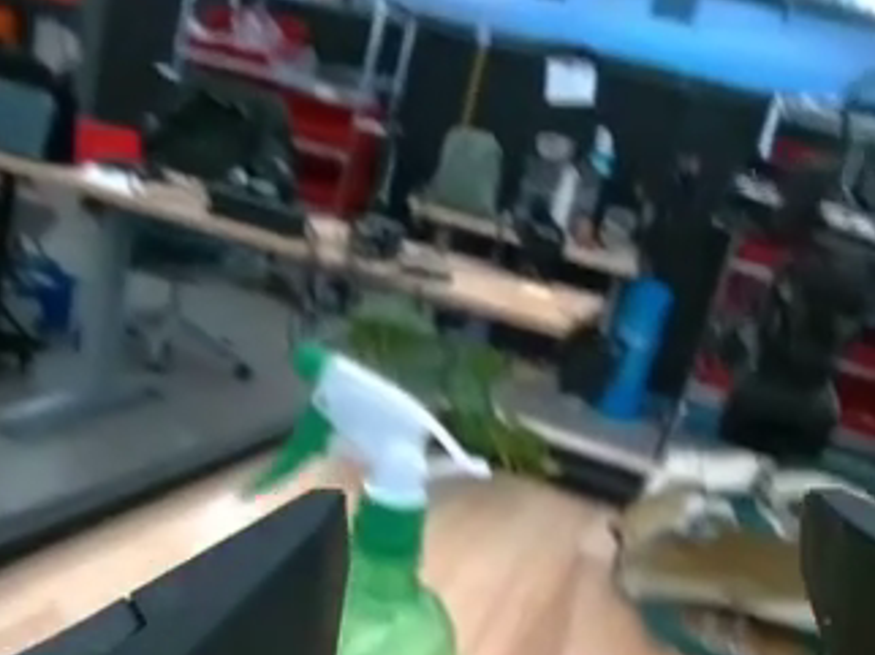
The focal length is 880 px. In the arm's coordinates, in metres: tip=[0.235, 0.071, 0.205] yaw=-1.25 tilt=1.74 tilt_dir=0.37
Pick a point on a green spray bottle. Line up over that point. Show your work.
Green spray bottle: at (370, 425)
Going straight down, the gripper lands: below the picture
Offset right in the picture ≈ -0.051 m
Offset up in the picture ≈ 0.252 m
Picture right, in the arm's axes = (cos(yaw), sin(yaw)) = (cos(-1.25), sin(-1.25)) = (0.315, -0.949)
Picture up, in the arm's axes = (-sin(yaw), cos(yaw)) = (0.949, 0.315)
Move = offset right * picture right + offset up * picture up = -0.051 * (0.315, -0.949) + 0.252 * (0.949, 0.315) = (0.223, 0.128) m
New position = tip + move = (0.235, 0.071) + (0.223, 0.128) = (0.458, 0.199) m
Distance to move = sqrt(0.223^2 + 0.128^2) = 0.257 m
Already lined up (within 0.02 m)? 0.257 >= 0.02, so no
